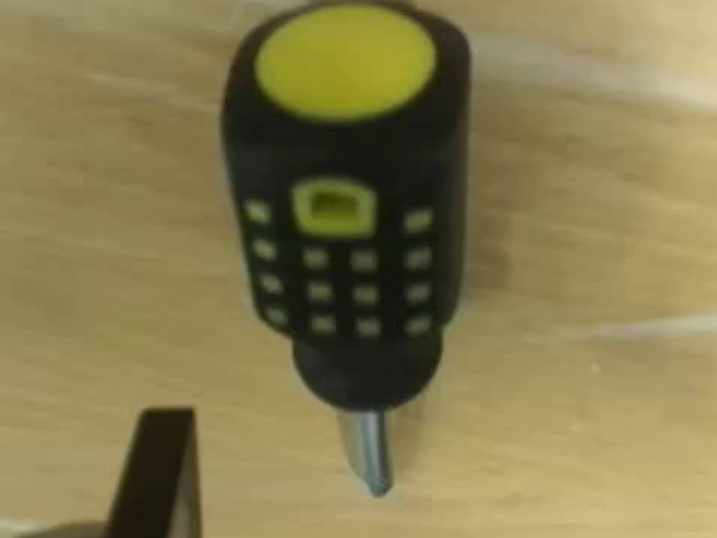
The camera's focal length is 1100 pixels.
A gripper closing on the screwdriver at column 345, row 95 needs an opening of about 30 mm.
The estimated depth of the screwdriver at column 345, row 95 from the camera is 135 mm.
